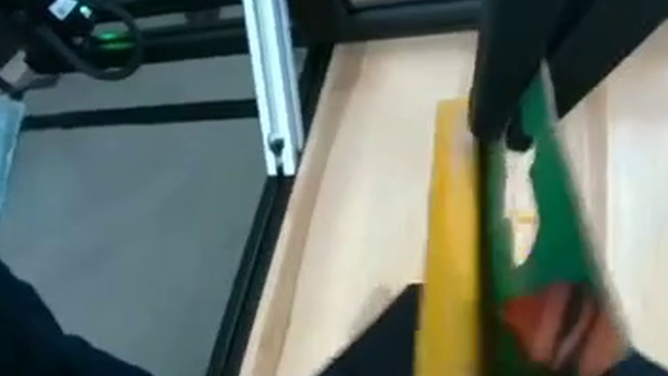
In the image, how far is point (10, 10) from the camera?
51.2cm

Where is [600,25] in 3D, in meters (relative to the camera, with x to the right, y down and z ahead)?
(0.037, -0.023, 0.082)

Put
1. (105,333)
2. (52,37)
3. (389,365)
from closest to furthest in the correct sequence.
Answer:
(389,365) → (52,37) → (105,333)

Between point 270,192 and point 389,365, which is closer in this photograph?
point 389,365

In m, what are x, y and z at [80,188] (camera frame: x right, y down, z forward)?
(-0.694, 0.005, 1.838)

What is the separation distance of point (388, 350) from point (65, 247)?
5.897 ft

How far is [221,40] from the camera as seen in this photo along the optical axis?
486 mm

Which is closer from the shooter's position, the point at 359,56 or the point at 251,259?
the point at 251,259

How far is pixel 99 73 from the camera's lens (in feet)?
1.706

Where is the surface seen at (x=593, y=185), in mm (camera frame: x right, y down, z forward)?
(136, -2, 309)

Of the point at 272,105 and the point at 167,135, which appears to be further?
the point at 167,135

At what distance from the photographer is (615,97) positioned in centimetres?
33.1

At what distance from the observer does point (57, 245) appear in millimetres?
1745

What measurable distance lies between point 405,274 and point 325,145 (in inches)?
4.38

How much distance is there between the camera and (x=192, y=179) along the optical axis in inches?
65.88

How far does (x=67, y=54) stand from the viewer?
53.2 centimetres

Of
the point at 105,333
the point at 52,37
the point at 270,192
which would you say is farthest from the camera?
the point at 105,333

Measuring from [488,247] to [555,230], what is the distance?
1.6cm

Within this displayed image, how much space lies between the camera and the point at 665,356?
25.1 centimetres

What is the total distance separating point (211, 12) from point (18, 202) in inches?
64.77

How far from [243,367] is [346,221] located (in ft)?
0.320

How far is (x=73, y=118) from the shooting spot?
6.710 ft

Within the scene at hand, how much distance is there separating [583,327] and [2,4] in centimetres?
54.2
